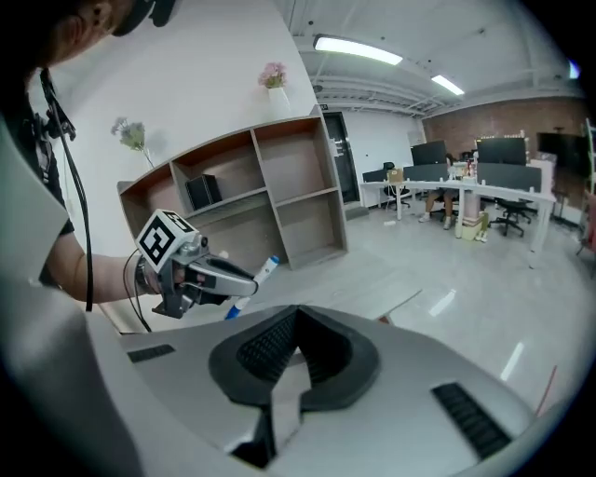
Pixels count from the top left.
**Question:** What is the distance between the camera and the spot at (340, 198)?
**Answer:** around 513 mm

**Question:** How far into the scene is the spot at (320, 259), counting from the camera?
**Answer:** around 588 mm

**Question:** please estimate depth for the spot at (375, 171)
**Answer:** around 2668 mm

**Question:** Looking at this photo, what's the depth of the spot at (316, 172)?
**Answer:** around 589 mm

